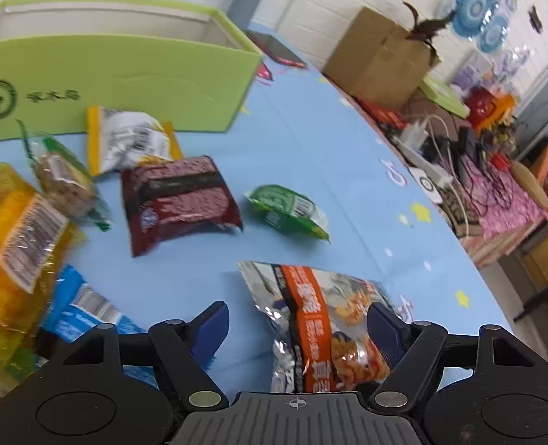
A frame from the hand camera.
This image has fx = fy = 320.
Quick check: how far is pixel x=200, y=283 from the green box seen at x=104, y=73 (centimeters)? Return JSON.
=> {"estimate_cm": 17.8}
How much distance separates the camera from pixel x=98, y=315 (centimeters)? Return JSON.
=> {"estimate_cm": 13.6}
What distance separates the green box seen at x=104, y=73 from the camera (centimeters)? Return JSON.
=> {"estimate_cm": 20.2}
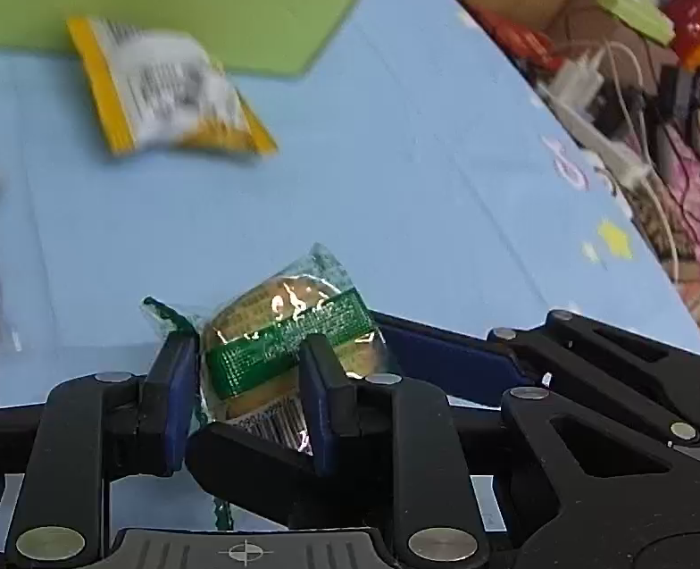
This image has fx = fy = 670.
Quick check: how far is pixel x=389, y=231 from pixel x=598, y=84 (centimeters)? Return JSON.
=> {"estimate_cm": 68.6}
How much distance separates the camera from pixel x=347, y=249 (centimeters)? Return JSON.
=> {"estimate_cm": 29.2}
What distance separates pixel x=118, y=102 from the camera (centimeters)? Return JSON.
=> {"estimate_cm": 23.3}
